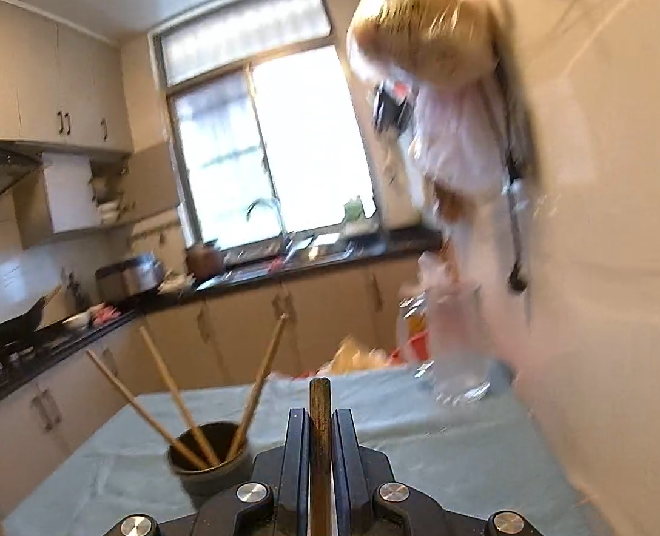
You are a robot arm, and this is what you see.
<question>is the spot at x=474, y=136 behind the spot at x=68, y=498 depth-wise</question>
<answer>yes</answer>
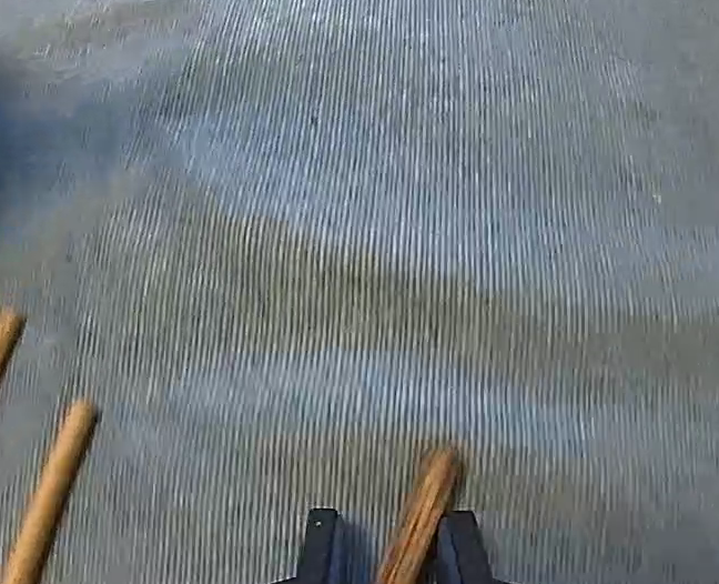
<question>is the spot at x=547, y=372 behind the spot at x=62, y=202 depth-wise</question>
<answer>no</answer>
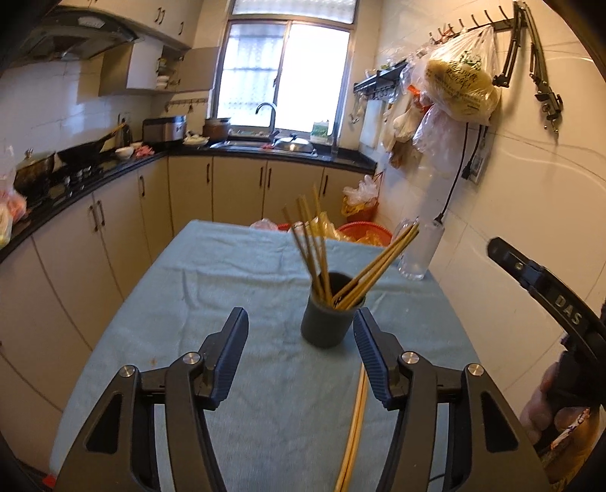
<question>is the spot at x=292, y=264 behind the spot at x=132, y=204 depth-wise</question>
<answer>no</answer>
